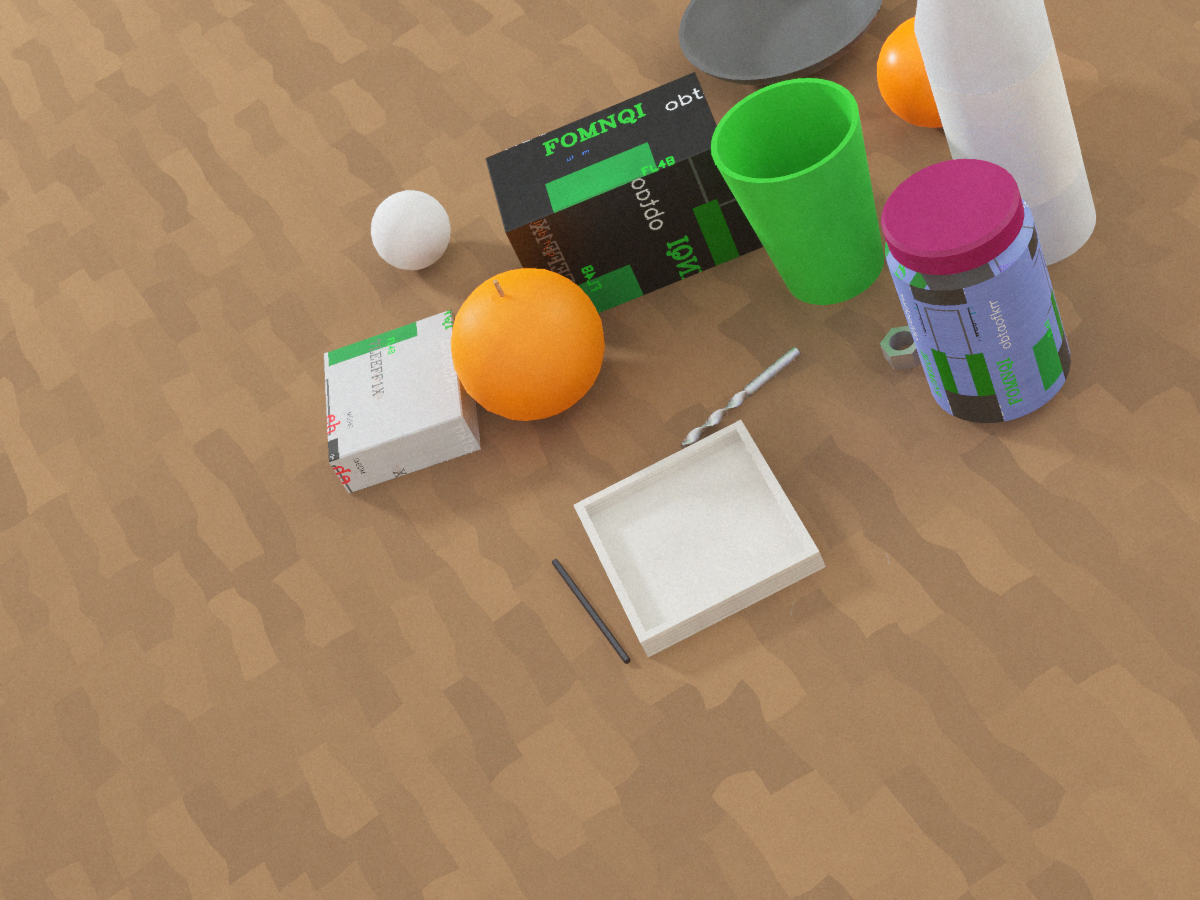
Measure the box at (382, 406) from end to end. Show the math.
True size ≈ 7.4 cm
Endpoints: (327, 425), (460, 381)
Apparent size = √((460 - 327)² + (425 - 381)²) = 140 px
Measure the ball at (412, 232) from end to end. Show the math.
True size ≈ 4.4 cm
Endpoints: (382, 202), (438, 258)
Apparent size = √((438 - 382)² + (258 - 202)²) = 79 px
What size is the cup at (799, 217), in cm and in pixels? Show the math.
True size ≈ 11.3 cm
Endpoints: (776, 83), (815, 304)
Apparent size = √((815 - 776)² + (304 - 83)²) = 224 px
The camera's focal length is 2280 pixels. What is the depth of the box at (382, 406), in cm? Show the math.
Distance = focal length · true size / apparent size = 2280 · 7.4 / 140 = 120.5 cm
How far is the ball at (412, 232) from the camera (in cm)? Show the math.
Distance = focal length · true size / apparent size = 2280 · 4.4 / 79 = 127.0 cm
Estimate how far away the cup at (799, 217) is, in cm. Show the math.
Distance = focal length · true size / apparent size = 2280 · 11.3 / 224 = 115.0 cm
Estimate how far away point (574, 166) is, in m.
1.186
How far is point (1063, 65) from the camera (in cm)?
122.6
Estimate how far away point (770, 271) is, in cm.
119.6
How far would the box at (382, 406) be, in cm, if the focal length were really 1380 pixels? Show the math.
Distance = focal length · true size / apparent size = 1380 · 7.4 / 140 = 72.9 cm
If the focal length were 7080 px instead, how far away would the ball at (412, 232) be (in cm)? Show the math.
Distance = focal length · true size / apparent size = 7080 · 4.4 / 79 = 394.3 cm
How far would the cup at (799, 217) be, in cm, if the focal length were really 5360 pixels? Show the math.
Distance = focal length · true size / apparent size = 5360 · 11.3 / 224 = 270.4 cm
